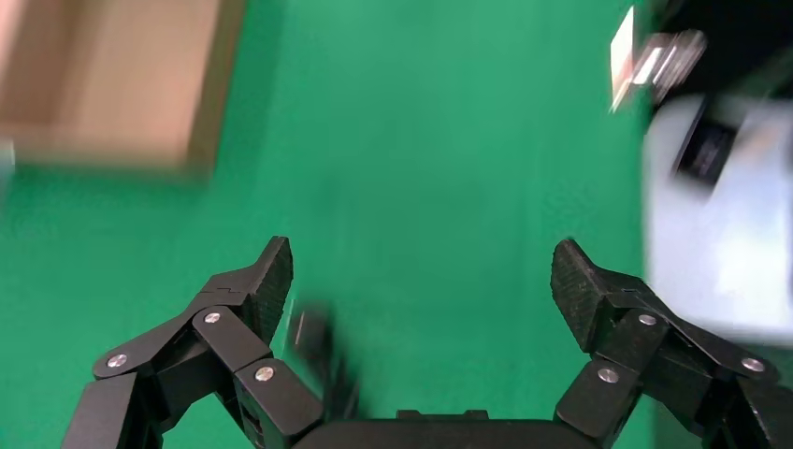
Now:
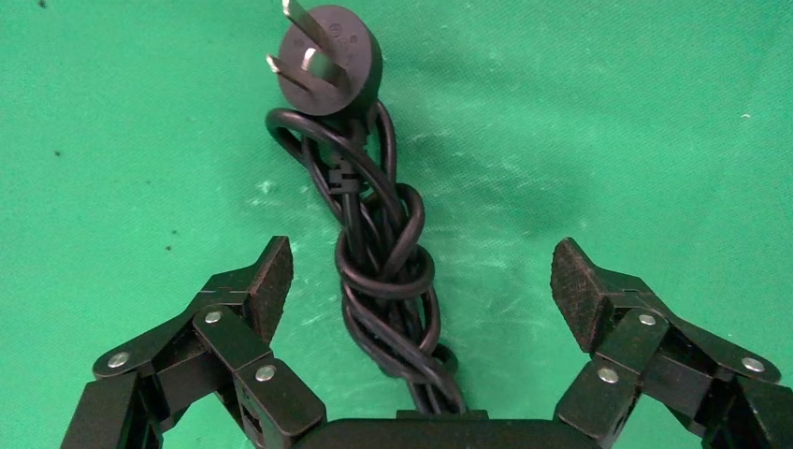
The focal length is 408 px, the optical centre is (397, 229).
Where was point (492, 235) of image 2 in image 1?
[408, 394]
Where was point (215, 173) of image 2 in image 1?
hidden
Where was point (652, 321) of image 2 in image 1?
on the gripper
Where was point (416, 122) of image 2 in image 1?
[361, 336]
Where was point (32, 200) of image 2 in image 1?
hidden
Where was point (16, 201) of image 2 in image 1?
hidden
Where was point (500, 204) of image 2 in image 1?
[410, 376]
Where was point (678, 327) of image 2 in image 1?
on the gripper
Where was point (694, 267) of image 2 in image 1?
[528, 403]
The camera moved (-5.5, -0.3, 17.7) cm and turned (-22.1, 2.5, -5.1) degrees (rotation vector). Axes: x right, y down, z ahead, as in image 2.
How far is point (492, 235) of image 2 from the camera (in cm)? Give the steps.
In image 1: (408, 394)
Lens distortion: small
With the camera's turn undone = (408, 394) rotated by (22.1, -2.5, 5.1) degrees = (383, 228)
Shift in x = 383 − 492 = -109 px
Pixels from centre = 383 − 397 = -14 px
Depth = (focal length × move right − pixels from centre × move ahead) / shift = (408 × (-5.5) − (-14) × 17.7) / (-109) = (-2244 − (-247.8)) / (-109) = -1996.2 / (-109) = 18.3 cm
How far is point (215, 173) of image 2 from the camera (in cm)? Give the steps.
In image 1: hidden, so can't triangulate
Estimated depth ≈ 17.7 cm
